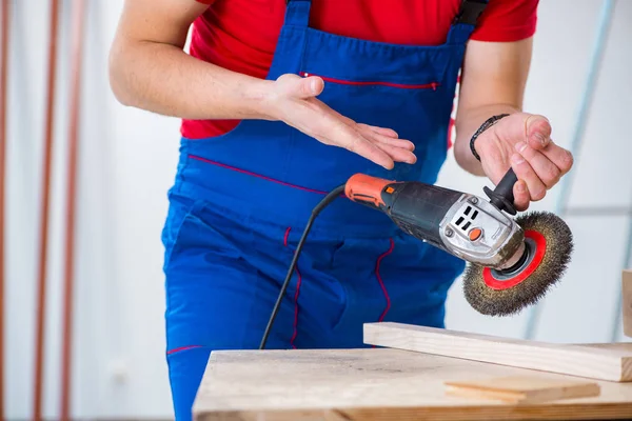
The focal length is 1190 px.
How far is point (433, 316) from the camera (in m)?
2.143
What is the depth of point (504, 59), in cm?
211.0
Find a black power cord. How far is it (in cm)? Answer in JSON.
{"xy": [297, 254], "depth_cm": 188.6}
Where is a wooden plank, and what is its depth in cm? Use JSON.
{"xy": [522, 388], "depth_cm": 134.6}
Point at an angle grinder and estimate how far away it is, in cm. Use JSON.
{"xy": [469, 238], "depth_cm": 165.8}
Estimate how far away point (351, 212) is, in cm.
202.0
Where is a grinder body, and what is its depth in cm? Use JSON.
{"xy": [443, 218], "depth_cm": 168.5}
